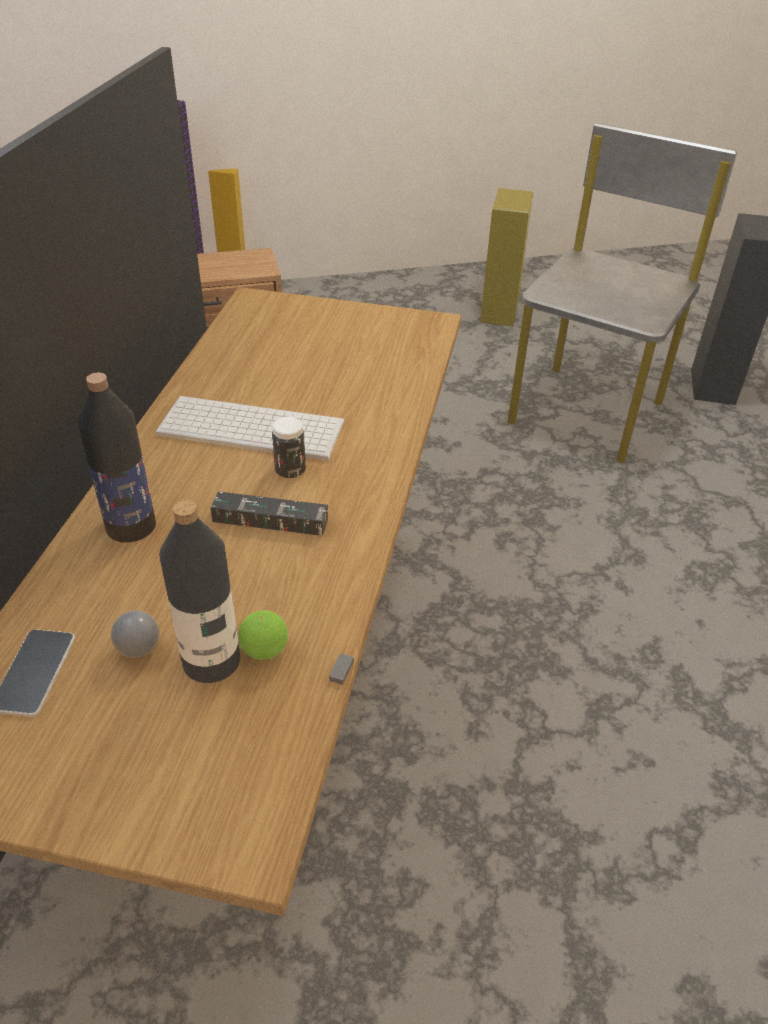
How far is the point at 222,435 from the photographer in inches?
67.79

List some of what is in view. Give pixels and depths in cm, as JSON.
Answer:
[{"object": "ball", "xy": [135, 634], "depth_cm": 127.8}, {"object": "block", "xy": [341, 668], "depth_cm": 130.2}]

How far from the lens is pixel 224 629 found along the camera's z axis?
1.234 m

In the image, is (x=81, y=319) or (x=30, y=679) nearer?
(x=30, y=679)

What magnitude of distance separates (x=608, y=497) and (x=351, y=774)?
1205mm

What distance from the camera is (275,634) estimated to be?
1.288 meters

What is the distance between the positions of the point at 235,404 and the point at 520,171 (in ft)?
7.440

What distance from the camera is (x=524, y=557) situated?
2.398m

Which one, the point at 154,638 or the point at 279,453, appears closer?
the point at 154,638

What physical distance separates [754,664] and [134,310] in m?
1.699

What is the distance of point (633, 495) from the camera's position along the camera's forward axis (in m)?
2.608

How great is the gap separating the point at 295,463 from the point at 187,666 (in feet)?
1.602

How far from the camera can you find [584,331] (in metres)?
3.337

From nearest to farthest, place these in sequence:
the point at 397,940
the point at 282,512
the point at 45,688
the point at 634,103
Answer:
the point at 45,688 < the point at 282,512 < the point at 397,940 < the point at 634,103

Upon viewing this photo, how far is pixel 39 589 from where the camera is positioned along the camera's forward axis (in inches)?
56.06

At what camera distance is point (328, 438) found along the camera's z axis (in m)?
1.722

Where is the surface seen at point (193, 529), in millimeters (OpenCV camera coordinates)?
(-248, 23, 1124)

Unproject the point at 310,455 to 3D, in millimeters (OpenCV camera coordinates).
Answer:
(-144, -111, 1693)
